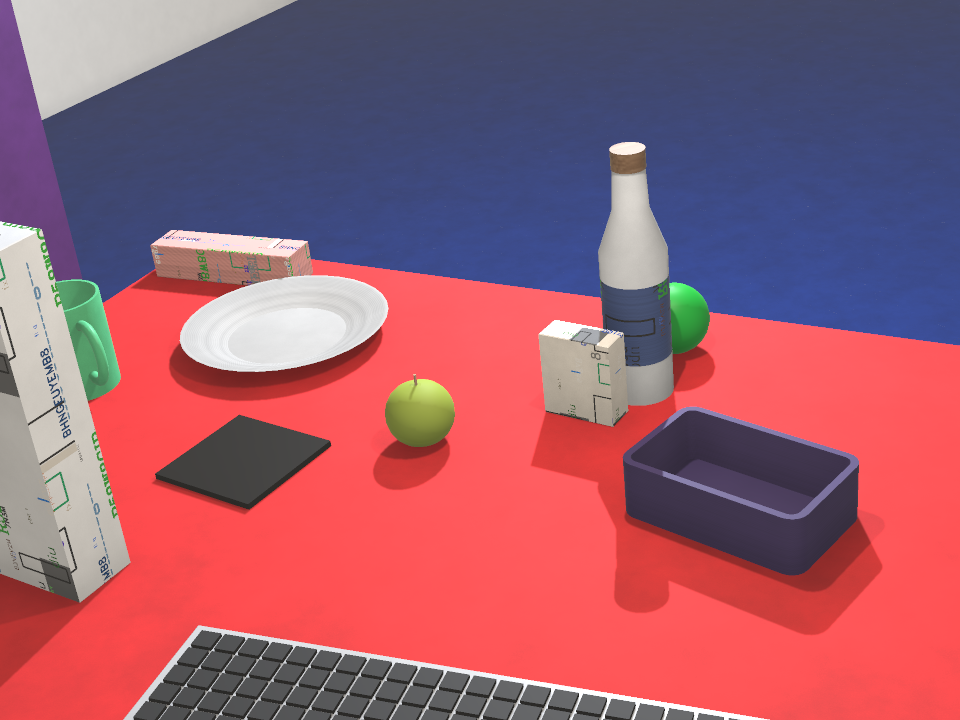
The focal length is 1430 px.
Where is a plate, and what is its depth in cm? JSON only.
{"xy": [283, 323], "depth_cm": 148.6}
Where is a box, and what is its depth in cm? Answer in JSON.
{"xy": [584, 372], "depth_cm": 123.7}
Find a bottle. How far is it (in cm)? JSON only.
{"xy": [637, 279], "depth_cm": 121.7}
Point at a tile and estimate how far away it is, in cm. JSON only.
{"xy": [243, 461], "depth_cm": 124.9}
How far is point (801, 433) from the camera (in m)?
1.209
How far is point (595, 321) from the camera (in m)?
1.428
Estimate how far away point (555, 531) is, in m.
1.121
